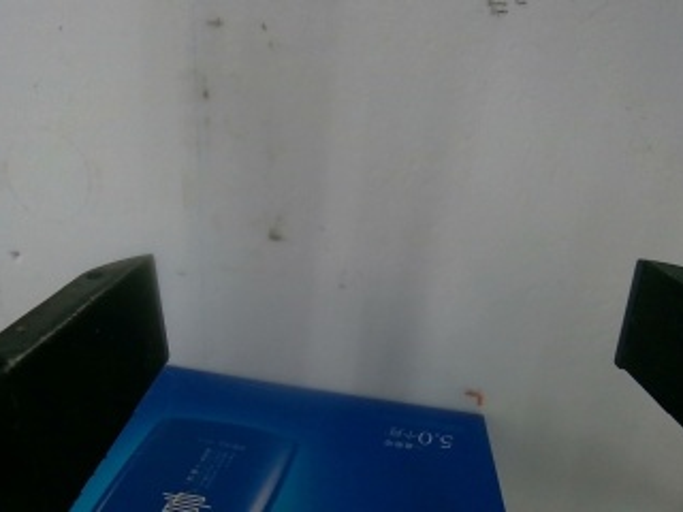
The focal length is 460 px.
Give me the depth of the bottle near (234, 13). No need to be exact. This photo doesn't show any bottle.
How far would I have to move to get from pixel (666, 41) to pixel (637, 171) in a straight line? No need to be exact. 5 cm
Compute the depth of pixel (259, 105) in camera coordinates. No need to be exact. 22 cm
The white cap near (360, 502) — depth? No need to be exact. This image doesn't seem to have a white cap in it.
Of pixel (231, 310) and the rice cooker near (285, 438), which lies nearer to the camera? I can't tell, because I don't see any rice cooker.
